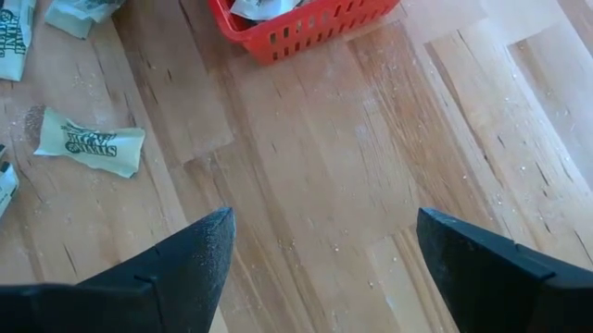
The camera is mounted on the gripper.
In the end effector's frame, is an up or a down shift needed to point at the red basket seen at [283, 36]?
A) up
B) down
A)
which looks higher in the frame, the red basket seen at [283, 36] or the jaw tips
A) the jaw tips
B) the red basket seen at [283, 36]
B)
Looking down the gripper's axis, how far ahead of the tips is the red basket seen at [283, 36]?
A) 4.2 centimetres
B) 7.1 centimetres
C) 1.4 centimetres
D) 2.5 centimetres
B)
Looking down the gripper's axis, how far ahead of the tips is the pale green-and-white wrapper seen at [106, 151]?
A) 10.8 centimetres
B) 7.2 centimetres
B)
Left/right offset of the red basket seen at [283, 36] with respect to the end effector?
2.0 centimetres to the left
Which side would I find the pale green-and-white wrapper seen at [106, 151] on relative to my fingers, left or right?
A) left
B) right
A)
